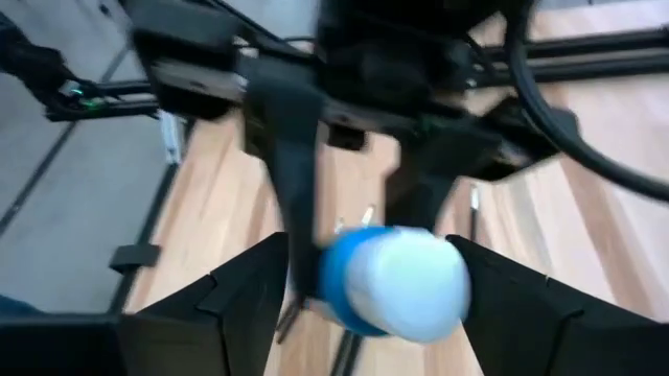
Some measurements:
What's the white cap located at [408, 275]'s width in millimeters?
32
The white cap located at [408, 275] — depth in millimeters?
81
